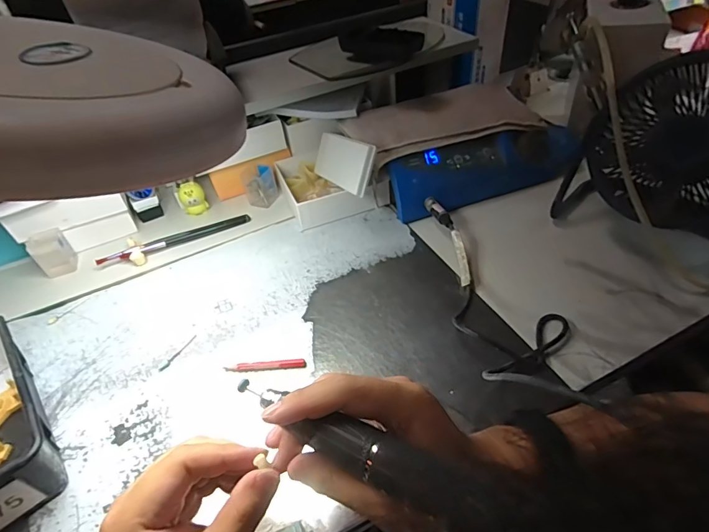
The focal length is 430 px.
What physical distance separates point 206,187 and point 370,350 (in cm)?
35.2

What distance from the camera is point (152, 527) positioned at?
22.2 cm

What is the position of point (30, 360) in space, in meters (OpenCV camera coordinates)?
(-0.335, 0.098, 0.450)

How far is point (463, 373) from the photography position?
0.389 metres

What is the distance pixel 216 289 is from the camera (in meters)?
0.497

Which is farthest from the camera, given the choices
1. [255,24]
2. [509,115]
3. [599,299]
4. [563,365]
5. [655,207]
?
[255,24]

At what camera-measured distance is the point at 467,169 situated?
551 millimetres

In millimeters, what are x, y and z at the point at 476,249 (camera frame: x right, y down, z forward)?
(142, -19, 509)

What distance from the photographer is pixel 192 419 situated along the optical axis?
38.0cm

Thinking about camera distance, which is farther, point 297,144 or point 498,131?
point 297,144

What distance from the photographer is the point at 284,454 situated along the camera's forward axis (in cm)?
25.7

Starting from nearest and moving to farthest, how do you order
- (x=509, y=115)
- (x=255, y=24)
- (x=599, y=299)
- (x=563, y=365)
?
(x=563, y=365), (x=599, y=299), (x=509, y=115), (x=255, y=24)

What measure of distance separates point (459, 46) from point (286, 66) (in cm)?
25.2

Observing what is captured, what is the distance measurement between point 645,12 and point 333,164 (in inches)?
16.58

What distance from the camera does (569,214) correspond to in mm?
529

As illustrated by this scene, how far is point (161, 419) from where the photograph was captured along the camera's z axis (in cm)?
38.6

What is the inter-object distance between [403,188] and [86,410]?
404 millimetres

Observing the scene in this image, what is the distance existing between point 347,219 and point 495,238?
0.187 m

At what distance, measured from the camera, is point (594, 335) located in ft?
1.350

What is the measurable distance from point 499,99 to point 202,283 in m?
0.478

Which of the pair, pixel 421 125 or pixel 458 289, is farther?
pixel 421 125

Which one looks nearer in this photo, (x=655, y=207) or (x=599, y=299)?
(x=599, y=299)

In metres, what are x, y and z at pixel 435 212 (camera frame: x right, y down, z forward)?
(0.098, -0.065, 0.525)
